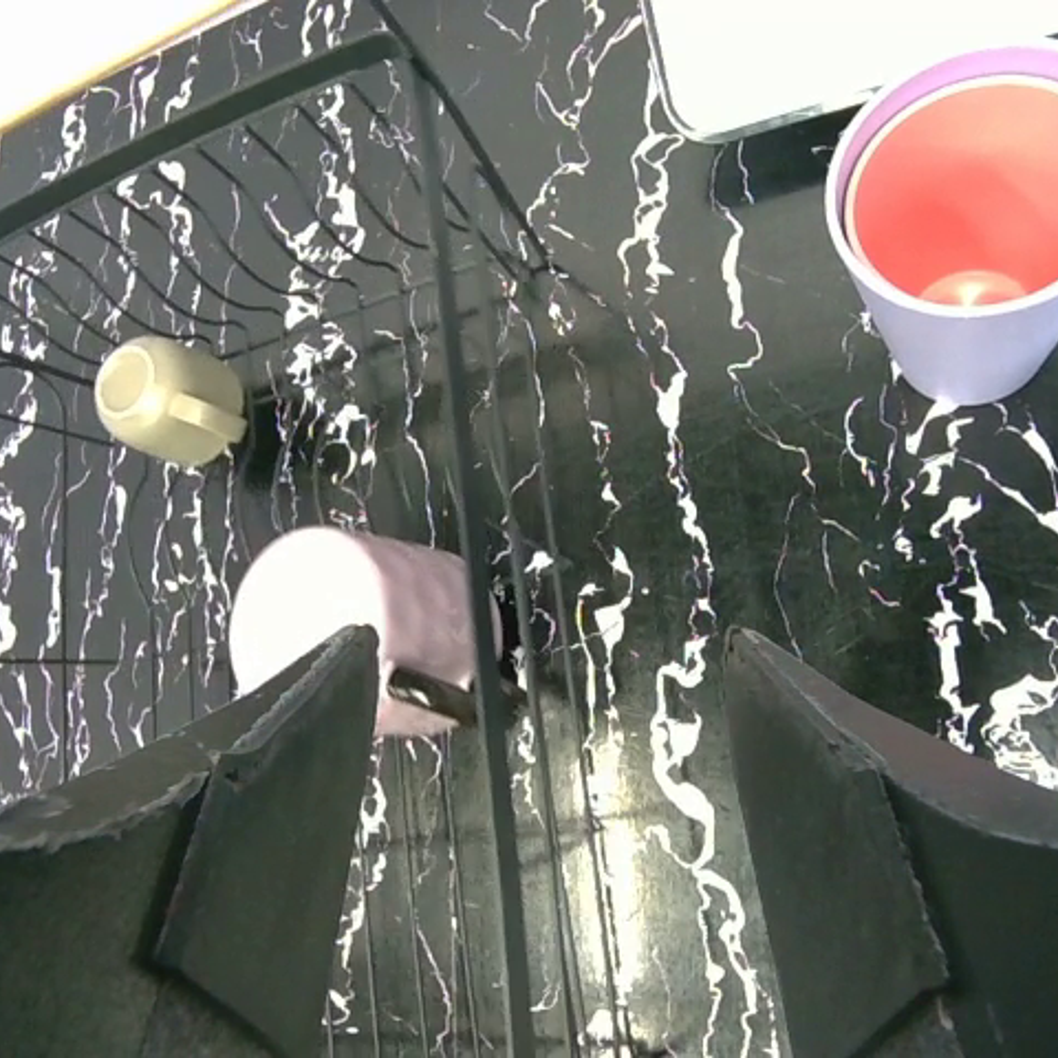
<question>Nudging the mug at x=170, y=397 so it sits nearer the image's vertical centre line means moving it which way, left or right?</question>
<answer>right</answer>
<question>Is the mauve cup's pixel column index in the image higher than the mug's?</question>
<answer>yes</answer>
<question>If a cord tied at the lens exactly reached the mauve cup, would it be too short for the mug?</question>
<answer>yes</answer>
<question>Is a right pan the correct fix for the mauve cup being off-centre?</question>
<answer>yes</answer>
